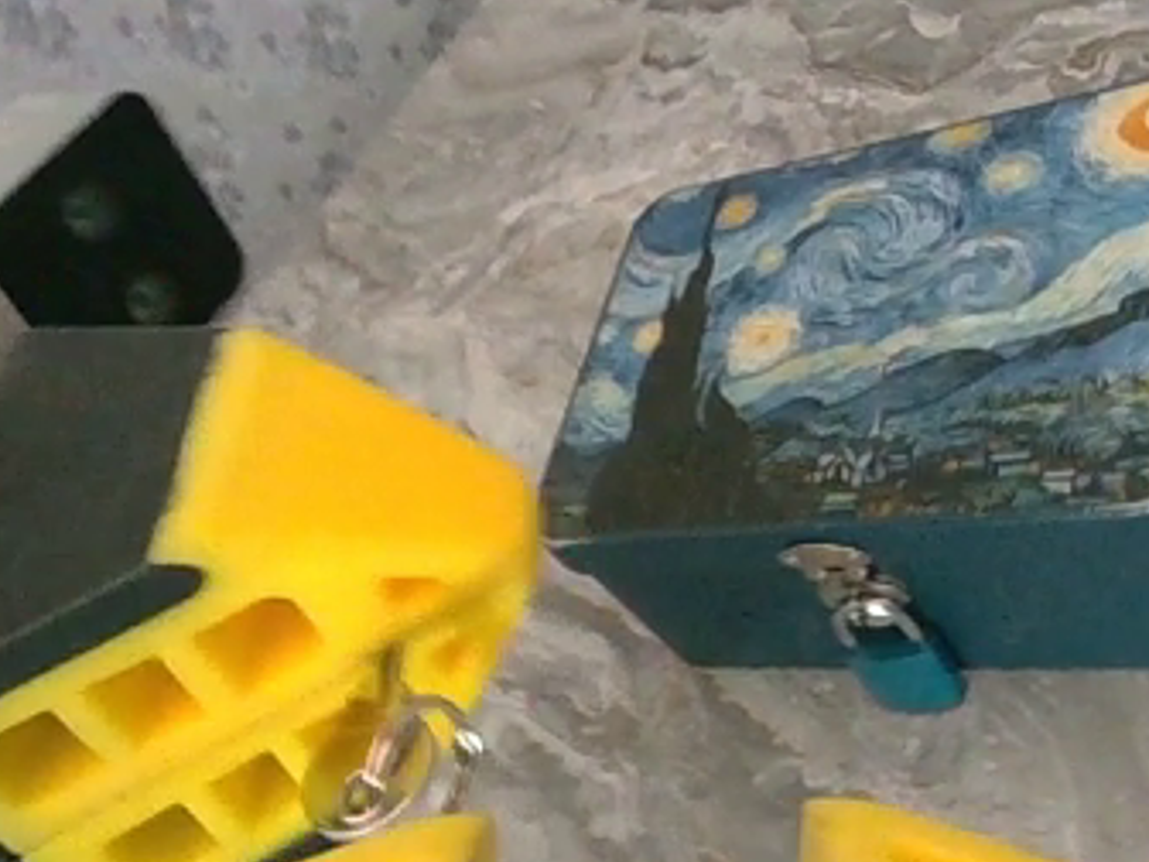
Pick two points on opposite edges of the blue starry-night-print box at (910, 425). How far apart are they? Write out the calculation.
Real span ≈ 15.1 cm
Edges: (872, 146), (949, 702)
Span in pixels = sqrt((949 - 872)^2 + (702 - 146)^2) = 561 px
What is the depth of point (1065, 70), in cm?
47.1
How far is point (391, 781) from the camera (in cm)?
12.1
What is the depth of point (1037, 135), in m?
0.344
